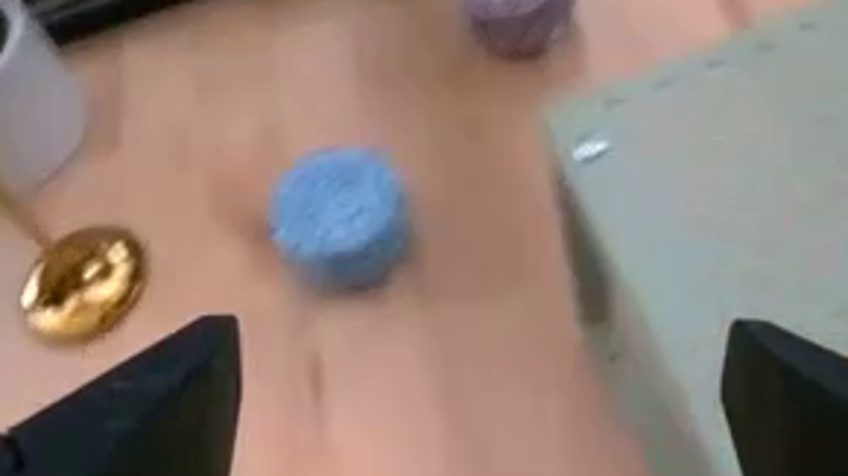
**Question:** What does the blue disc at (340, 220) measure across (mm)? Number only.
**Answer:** 60

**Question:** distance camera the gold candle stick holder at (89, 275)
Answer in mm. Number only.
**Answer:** 475

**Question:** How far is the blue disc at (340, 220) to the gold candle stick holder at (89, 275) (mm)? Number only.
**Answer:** 146

